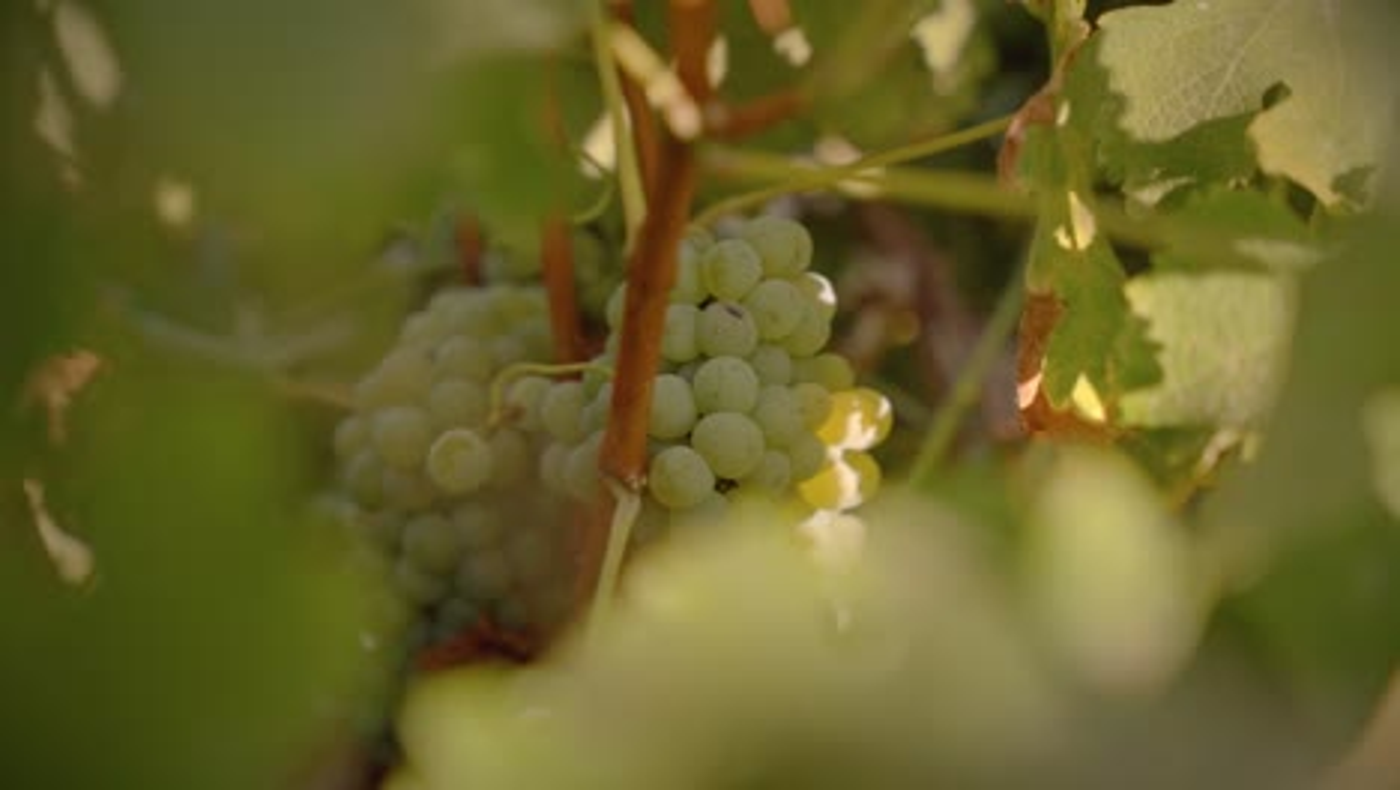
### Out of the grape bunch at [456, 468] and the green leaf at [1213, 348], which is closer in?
green leaf

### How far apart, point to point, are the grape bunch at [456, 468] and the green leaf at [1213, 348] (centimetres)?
25.1

